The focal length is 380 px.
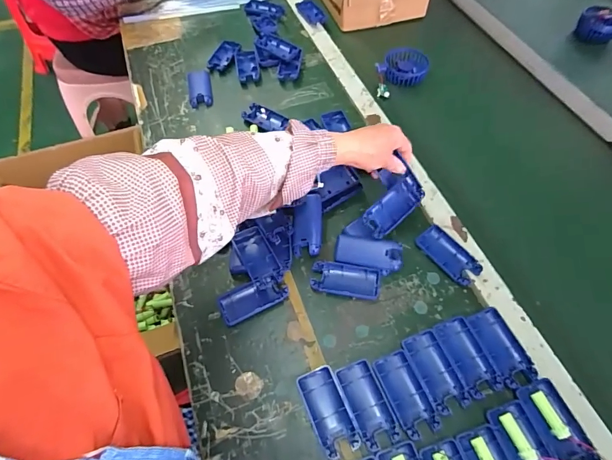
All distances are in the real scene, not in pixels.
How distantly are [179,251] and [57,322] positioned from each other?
13.5 cm

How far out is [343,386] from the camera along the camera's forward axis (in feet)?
1.512

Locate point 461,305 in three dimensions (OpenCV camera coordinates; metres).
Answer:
(0.211, 0.102, 0.515)

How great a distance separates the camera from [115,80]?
127.0 cm

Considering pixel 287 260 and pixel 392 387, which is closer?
pixel 392 387

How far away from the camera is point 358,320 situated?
0.508 metres

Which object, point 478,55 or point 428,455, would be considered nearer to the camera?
point 428,455

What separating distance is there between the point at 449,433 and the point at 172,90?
0.764 metres

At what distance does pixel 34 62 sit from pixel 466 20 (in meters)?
2.410

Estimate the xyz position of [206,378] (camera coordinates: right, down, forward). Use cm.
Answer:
(-12.5, 18.6, 47.7)

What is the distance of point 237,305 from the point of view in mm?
519

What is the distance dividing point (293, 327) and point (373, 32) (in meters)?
0.749

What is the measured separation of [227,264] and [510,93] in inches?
27.69

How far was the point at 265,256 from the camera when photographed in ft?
1.806

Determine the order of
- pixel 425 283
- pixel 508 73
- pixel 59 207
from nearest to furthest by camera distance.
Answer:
1. pixel 59 207
2. pixel 425 283
3. pixel 508 73

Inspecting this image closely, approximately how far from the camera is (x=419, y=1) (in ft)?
2.918

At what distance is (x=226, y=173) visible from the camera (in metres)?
0.395

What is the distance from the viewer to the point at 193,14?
940mm

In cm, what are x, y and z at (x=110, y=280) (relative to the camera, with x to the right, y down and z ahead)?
(-13.4, 3.5, 26.0)

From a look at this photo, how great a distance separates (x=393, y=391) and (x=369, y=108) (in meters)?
0.510

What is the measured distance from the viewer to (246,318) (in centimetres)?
50.4

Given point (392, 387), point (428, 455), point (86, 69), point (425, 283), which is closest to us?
point (428, 455)

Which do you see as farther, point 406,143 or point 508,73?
point 508,73
